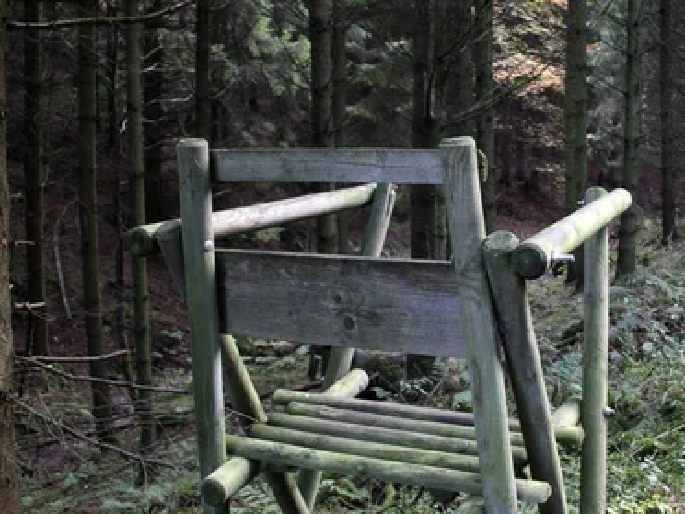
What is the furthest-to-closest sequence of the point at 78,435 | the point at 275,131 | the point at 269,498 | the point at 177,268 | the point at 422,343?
the point at 275,131 → the point at 269,498 → the point at 78,435 → the point at 177,268 → the point at 422,343

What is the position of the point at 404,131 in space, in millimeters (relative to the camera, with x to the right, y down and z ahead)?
(1487, -3006, 19253)

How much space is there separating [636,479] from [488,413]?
3142 millimetres

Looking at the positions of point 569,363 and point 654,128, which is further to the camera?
point 654,128

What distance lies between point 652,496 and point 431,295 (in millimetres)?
3004

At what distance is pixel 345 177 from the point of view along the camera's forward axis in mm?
2658

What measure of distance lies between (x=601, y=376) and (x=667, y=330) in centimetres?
498

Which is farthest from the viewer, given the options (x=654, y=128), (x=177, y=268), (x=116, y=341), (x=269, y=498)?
(x=654, y=128)

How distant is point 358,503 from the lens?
5.98 meters

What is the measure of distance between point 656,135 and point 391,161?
27.9 m

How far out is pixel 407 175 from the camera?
2467 mm

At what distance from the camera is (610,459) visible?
5.38m

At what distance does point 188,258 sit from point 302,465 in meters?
0.80

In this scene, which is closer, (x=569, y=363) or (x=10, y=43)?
(x=569, y=363)

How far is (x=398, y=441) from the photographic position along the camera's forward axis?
9.50 ft

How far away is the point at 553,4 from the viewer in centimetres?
2020

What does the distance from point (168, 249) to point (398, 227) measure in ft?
68.4

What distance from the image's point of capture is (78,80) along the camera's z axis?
871 cm

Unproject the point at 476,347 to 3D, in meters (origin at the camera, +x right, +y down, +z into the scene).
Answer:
(0.39, 0.26, 2.32)

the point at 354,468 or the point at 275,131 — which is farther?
the point at 275,131

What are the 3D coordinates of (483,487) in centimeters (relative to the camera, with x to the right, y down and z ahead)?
(43, 70, 244)

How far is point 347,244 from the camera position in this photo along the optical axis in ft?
38.9

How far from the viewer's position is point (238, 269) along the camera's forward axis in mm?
2780
